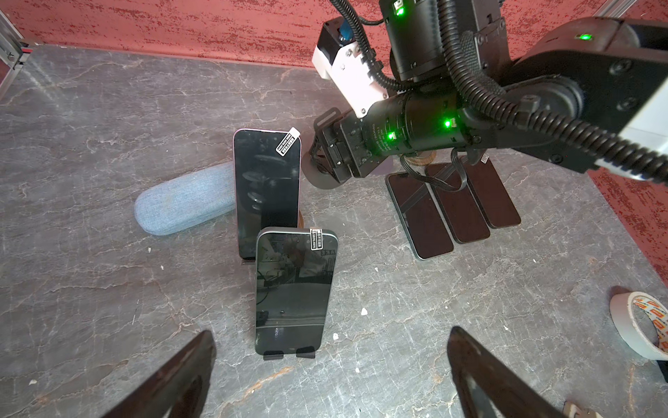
Input: In the approach direction, what's the distance between the fingertips and the dark phone at 265,171? Roughly is fine.
Output: 187 mm.
Input: Alignment to the dark phone at 265,171, two components please: lateral and vertical. Roughly is fine.
Output: Left 69 mm, then up 4 mm.
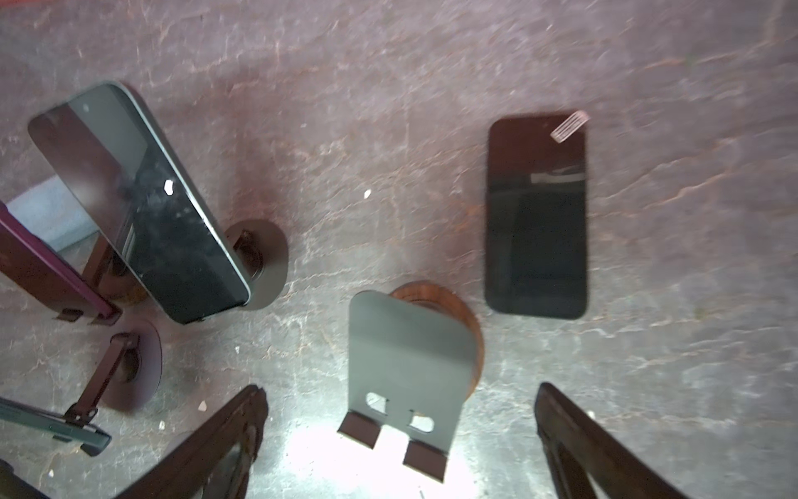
Input: In the approach direction, what's the distance between the fingertips and the grey stand at 414,350? Roughly is fine.
Output: 42 mm.
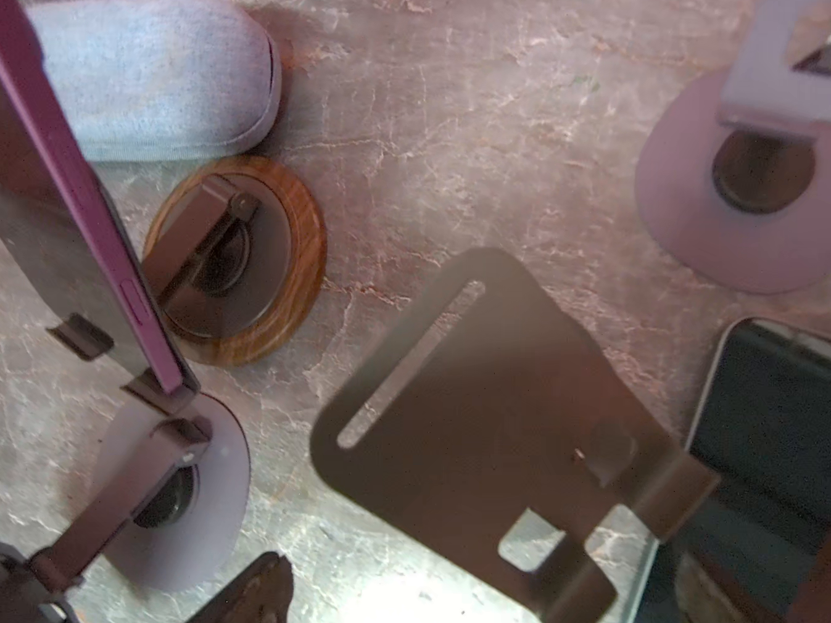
Input: In the approach direction, what's the distance between the fingertips and the phone at 796,409? Roughly is fine.
Output: 54 mm.
